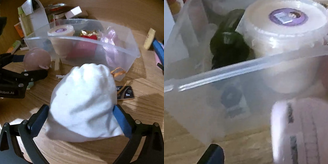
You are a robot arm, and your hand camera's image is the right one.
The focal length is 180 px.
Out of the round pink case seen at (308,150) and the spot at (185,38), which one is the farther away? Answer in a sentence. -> Depth comparison of the round pink case seen at (308,150) and the spot at (185,38): the farther is the spot at (185,38).
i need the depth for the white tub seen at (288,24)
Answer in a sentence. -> The white tub seen at (288,24) is at a depth of 119 mm.
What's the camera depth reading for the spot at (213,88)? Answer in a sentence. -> The image puts the spot at (213,88) at a depth of 94 mm.
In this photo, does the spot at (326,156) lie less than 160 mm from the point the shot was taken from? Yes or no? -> yes
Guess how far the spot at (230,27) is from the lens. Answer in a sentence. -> The spot at (230,27) appears at a camera distance of 166 mm.
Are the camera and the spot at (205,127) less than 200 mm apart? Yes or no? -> yes
